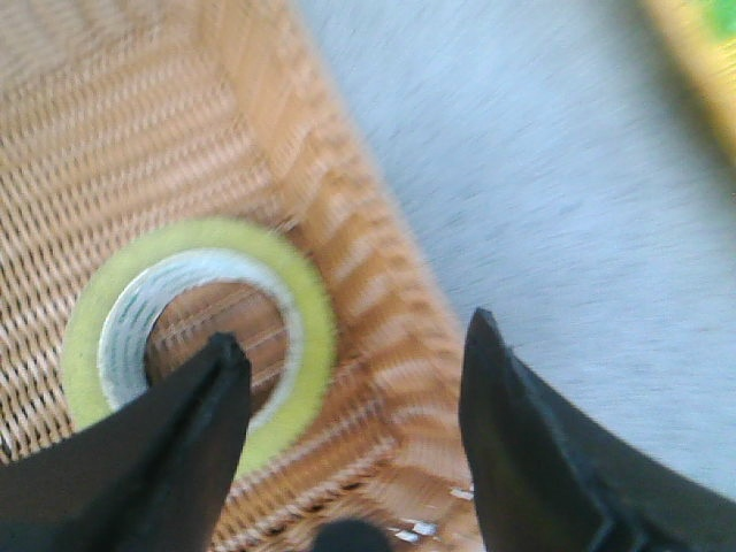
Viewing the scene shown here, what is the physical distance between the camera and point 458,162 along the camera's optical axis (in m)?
0.335

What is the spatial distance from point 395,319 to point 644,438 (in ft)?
0.516

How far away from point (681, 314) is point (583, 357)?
61mm

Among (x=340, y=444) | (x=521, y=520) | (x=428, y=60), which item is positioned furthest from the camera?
(x=428, y=60)

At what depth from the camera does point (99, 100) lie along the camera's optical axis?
12.50 inches

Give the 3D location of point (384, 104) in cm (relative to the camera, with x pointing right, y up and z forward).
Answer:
(1.0, 8.9, 34.2)

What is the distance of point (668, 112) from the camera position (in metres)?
0.344

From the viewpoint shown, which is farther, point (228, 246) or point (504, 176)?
point (504, 176)

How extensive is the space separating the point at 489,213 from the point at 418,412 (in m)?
0.128

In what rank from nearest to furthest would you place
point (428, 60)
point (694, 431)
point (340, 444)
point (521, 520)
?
1. point (521, 520)
2. point (340, 444)
3. point (694, 431)
4. point (428, 60)

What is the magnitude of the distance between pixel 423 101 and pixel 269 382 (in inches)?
7.37

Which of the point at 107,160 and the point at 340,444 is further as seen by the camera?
the point at 107,160

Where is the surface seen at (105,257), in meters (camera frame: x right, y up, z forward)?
(-0.138, -0.003, 0.298)

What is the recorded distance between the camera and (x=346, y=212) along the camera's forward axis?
26.1 cm

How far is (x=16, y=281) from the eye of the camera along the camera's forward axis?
11.61 inches

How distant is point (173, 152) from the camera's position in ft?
1.025

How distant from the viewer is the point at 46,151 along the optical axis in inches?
12.24

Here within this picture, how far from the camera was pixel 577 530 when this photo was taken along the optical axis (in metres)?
0.070

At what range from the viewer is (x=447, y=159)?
335 mm

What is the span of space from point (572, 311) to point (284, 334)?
0.159m

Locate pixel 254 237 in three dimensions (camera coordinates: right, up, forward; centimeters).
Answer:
(-5.2, 0.6, 25.6)

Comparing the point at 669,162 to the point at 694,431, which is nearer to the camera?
the point at 694,431
